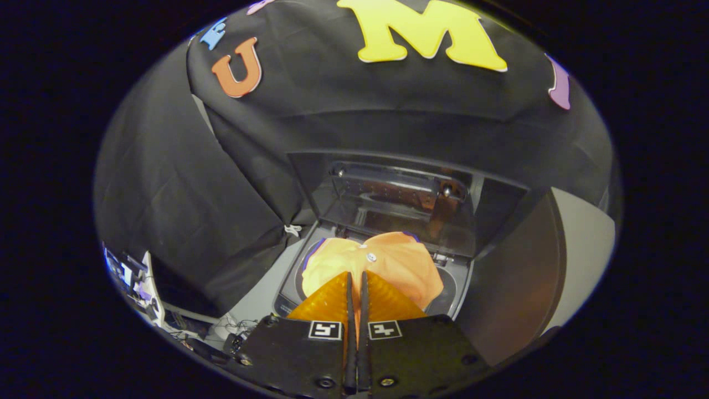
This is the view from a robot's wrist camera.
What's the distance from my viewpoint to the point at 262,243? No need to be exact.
111 cm.
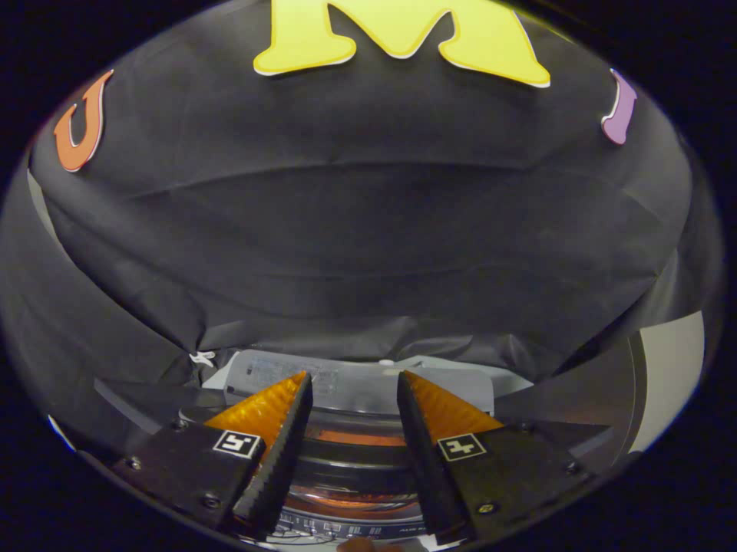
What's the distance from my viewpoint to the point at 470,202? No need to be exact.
38 cm.
